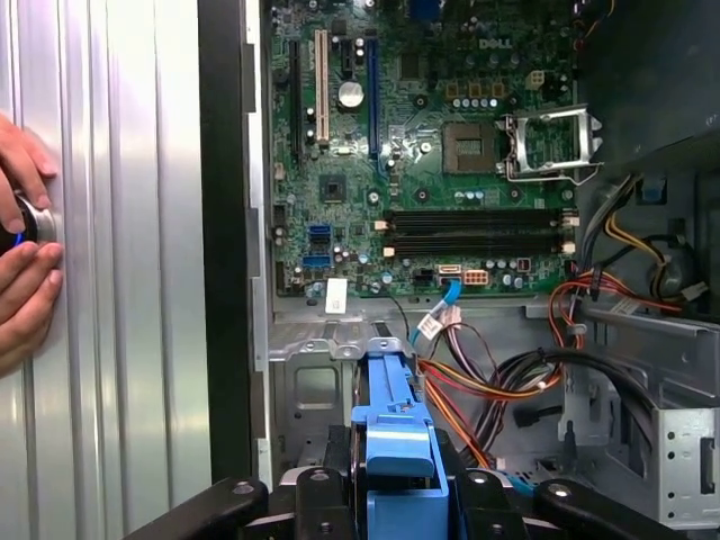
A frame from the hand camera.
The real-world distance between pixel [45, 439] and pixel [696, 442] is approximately 46.5 centimetres.
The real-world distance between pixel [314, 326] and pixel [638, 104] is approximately 26.7 centimetres.
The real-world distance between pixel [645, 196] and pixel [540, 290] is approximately 12.2 centimetres.
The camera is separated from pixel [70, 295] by 37.3 centimetres.
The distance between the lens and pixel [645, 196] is 37.1 centimetres.
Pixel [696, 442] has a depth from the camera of 21.9 centimetres.
